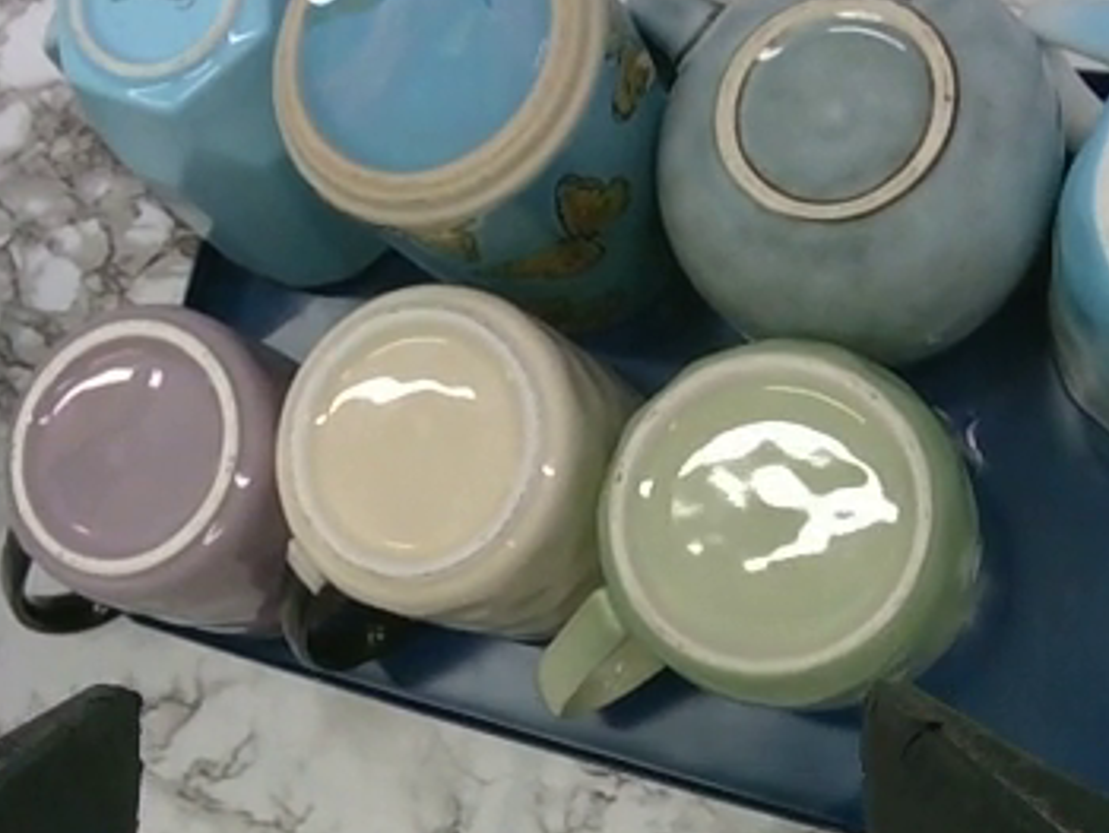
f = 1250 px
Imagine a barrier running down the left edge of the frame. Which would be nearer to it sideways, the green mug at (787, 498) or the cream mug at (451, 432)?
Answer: the cream mug
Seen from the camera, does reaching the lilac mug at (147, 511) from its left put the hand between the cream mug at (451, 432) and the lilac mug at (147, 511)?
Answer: no
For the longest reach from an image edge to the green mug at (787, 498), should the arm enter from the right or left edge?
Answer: left
